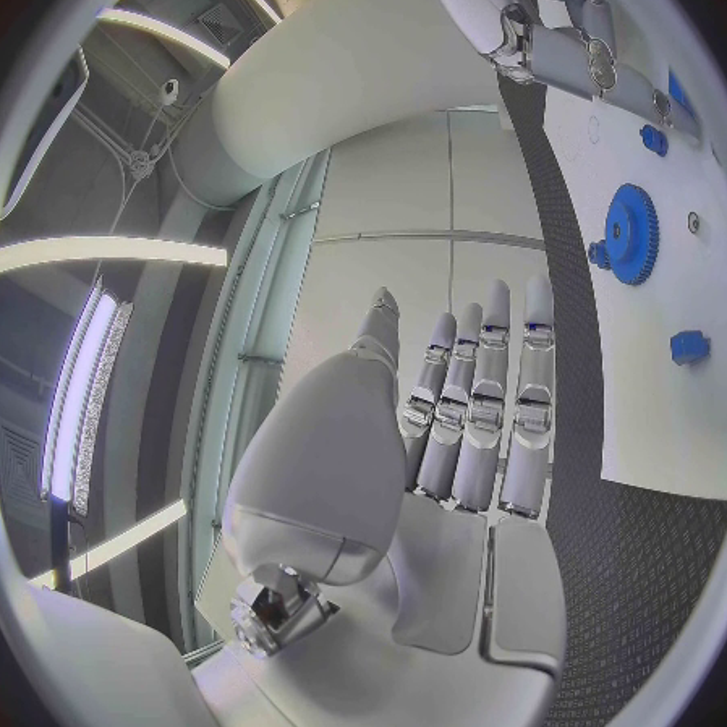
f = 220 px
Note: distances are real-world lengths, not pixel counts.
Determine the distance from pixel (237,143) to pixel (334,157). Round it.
The distance is about 0.7m.
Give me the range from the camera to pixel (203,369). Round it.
1.5m, roughly.
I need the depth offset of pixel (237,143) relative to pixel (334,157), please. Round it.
Close to -0.3m.
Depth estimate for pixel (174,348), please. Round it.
The depth is 1.4m.
